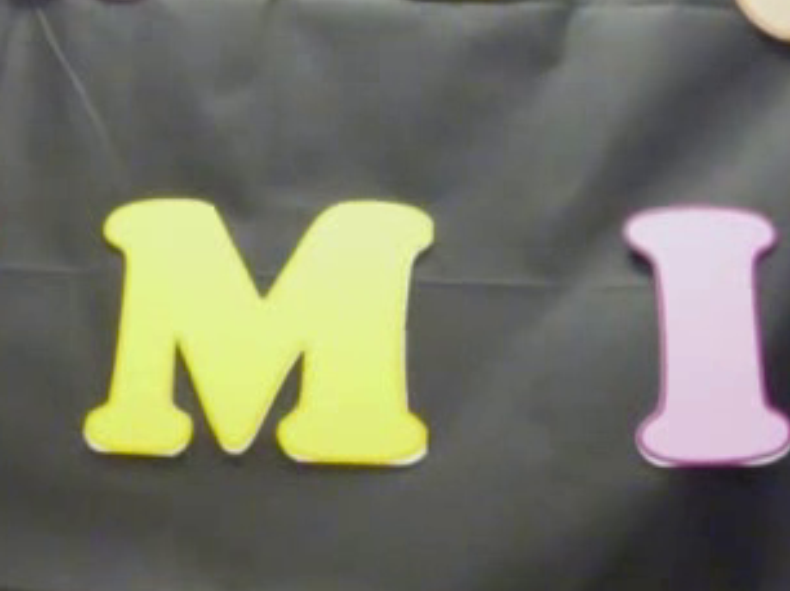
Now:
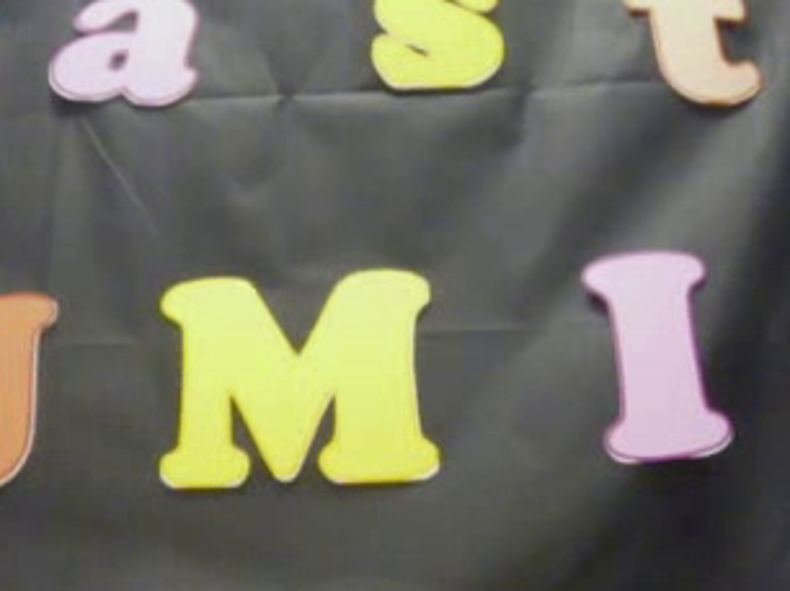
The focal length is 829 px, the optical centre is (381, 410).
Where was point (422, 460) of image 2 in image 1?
[405, 440]
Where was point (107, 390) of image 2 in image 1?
[32, 327]
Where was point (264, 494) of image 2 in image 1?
[208, 467]
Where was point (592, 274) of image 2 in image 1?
[636, 229]
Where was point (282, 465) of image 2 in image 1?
[232, 433]
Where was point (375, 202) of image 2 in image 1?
[375, 122]
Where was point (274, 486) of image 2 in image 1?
[221, 458]
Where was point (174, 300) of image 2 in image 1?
[120, 223]
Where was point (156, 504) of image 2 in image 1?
[79, 470]
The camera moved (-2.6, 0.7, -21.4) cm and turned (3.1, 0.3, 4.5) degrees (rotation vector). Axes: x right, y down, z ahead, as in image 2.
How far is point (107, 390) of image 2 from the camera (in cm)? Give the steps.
Match in image 1: (32, 327)
Lens distortion: too large to triangulate
Depth by eye: about 106.2 cm
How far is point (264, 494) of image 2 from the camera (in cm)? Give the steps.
Match in image 1: (208, 467)
Lens distortion: too large to triangulate
Depth by eye: about 105.4 cm
